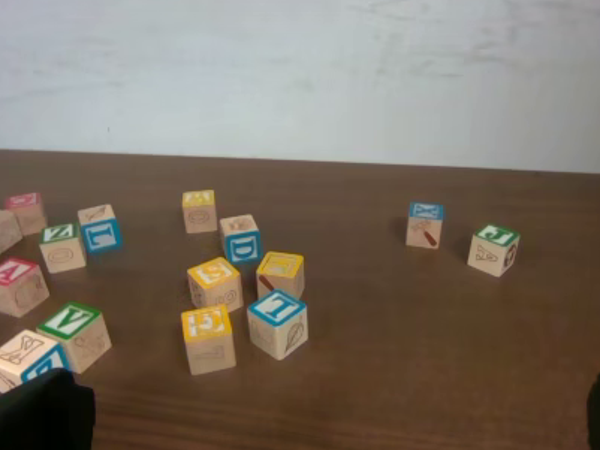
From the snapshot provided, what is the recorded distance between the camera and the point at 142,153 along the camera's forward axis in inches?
26.08

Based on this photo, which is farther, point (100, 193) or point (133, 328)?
point (100, 193)

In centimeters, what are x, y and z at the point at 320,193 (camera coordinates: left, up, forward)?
(-2.5, 3.6, 55.4)

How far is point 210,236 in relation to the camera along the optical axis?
47.5 cm

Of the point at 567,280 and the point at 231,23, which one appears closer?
the point at 567,280

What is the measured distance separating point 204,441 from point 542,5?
0.53 meters

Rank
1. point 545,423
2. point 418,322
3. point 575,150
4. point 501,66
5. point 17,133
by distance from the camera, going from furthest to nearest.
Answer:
point 17,133, point 575,150, point 501,66, point 418,322, point 545,423

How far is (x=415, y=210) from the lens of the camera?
457mm

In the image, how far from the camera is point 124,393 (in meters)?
0.31

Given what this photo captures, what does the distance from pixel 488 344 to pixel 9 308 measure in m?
0.36

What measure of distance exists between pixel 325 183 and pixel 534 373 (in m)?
0.32

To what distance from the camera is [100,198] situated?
55.4cm

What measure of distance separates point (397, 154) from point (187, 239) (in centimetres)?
29.0

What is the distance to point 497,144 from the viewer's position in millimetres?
588

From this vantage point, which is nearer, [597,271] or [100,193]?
[597,271]

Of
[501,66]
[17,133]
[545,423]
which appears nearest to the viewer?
[545,423]

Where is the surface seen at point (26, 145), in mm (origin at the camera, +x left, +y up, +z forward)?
(380, 110, 683)

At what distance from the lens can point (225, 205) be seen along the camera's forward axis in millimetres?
535

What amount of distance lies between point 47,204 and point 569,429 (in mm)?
529

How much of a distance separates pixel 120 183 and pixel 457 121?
0.41 m

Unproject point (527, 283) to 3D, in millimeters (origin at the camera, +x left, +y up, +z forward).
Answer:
(-193, -49, 404)

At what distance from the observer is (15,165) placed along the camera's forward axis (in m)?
0.64

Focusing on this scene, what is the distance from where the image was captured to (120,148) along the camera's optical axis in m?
0.66
